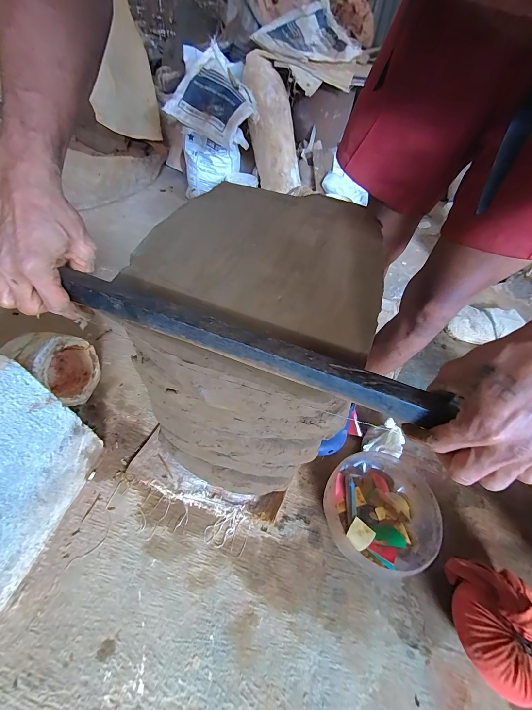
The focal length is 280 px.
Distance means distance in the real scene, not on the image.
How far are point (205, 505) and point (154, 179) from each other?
193.4 cm

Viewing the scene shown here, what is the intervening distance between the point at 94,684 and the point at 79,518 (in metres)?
0.293

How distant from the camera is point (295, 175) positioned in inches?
67.18

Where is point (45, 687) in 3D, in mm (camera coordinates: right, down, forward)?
(-397, 598, 525)

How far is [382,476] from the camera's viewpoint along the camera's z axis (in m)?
0.770

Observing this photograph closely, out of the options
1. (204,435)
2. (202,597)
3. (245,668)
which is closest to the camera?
(204,435)

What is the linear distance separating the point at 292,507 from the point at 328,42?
7.634 feet

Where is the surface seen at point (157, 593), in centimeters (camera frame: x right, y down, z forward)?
(-23.0, 50.5, 61.4)

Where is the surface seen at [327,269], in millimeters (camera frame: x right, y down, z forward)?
(87, -122, 400)

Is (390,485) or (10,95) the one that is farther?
(390,485)

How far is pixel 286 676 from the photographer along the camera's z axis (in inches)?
21.61

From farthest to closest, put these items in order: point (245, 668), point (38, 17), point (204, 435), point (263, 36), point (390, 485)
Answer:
point (263, 36)
point (390, 485)
point (245, 668)
point (204, 435)
point (38, 17)

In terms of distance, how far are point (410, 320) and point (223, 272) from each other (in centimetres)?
37.8

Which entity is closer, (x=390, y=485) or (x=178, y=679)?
(x=178, y=679)

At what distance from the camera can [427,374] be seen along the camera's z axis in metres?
1.010

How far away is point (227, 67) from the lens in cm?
142.9

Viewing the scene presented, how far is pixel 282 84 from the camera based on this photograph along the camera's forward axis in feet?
4.943

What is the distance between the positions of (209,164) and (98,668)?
1867mm

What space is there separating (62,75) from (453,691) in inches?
42.73

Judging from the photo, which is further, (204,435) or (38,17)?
(204,435)

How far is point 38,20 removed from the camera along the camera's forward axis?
24.4 centimetres

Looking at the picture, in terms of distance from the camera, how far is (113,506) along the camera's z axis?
71.1 cm

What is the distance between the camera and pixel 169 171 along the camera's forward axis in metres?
1.814
